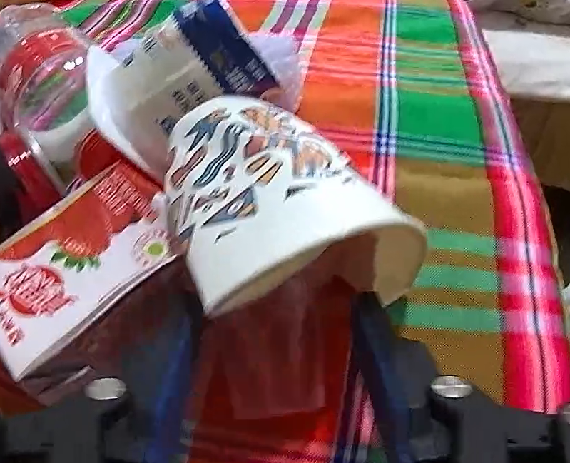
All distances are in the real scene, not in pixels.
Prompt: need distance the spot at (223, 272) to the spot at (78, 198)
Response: 70 mm

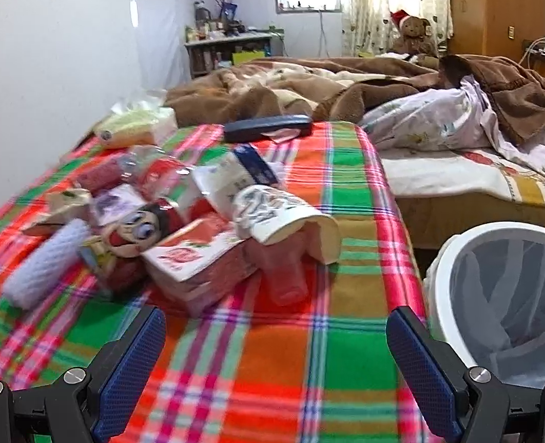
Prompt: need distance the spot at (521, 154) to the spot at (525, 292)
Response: 631 mm

